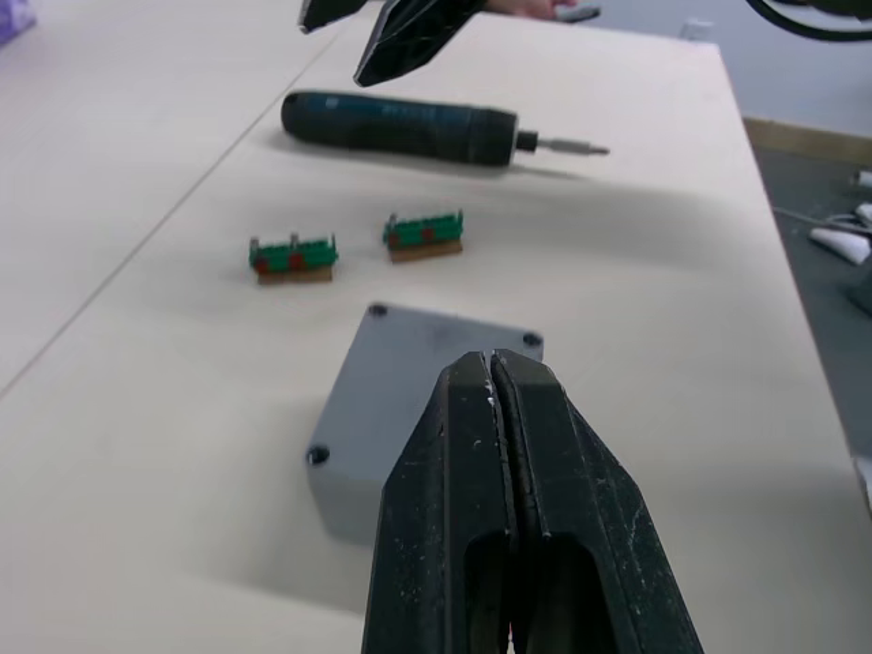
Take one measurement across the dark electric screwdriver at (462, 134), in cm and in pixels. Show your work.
Actual size ≈ 24.7 cm
Opposite edges: (282, 116), (606, 149)
Apparent size = sqrt((606 - 282)^2 + (149 - 116)^2) = 326 px
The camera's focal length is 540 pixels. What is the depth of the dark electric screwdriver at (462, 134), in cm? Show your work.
Depth = focal length * actual size / apparent size = 540 * 24.7 / 326 = 40.9 cm
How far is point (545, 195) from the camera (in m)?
0.38
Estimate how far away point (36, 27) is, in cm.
54.6
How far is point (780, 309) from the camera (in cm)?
31.7
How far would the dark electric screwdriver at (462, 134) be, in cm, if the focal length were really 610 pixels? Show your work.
Depth = focal length * actual size / apparent size = 610 * 24.7 / 326 = 46.2 cm
